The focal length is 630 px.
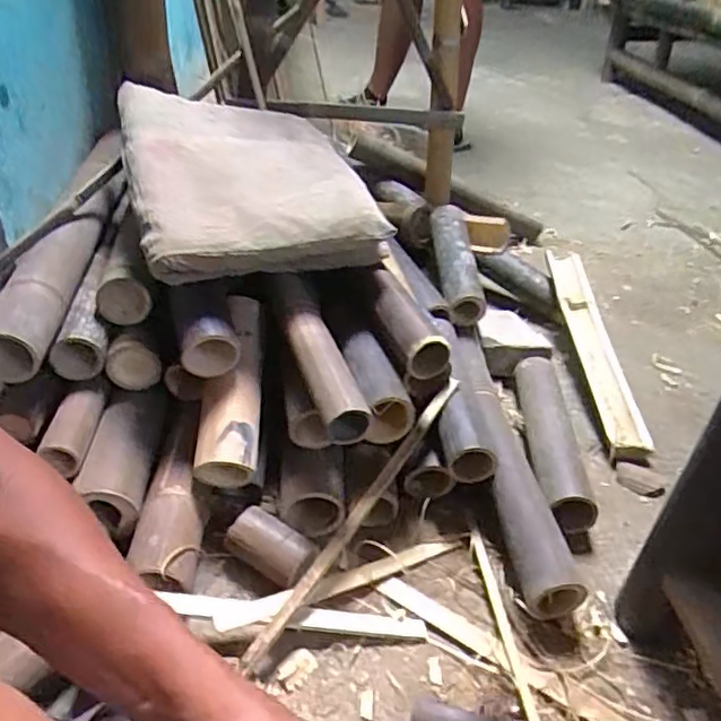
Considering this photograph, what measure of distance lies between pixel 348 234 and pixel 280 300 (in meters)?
0.13

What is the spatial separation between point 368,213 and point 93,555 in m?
0.54

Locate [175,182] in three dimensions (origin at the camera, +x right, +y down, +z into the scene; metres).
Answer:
(-0.224, -0.216, 0.769)

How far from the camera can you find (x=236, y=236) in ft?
2.36

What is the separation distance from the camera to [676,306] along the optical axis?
123.3cm

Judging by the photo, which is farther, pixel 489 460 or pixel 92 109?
pixel 92 109

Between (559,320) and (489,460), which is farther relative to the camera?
(559,320)

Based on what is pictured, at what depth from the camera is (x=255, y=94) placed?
124.2 cm

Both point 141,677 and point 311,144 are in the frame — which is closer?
point 141,677

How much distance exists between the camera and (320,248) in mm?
756

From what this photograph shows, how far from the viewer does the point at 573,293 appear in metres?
1.11

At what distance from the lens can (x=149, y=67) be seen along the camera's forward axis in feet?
3.86

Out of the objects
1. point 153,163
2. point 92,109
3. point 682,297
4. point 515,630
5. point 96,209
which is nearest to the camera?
point 515,630

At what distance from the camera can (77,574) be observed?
0.34 m

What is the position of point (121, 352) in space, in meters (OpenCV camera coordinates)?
(-0.300, -0.011, 0.796)

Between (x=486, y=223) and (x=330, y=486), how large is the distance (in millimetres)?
607

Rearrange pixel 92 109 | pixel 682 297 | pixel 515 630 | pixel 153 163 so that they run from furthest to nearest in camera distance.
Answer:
1. pixel 682 297
2. pixel 92 109
3. pixel 153 163
4. pixel 515 630

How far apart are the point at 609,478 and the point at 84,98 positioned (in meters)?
1.02

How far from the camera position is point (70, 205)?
879mm

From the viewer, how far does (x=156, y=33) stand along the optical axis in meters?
1.14

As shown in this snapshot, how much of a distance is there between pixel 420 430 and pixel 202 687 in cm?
49.5

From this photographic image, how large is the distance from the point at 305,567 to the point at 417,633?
139mm

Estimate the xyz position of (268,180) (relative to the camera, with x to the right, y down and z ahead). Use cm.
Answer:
(-12.2, -23.8, 83.8)
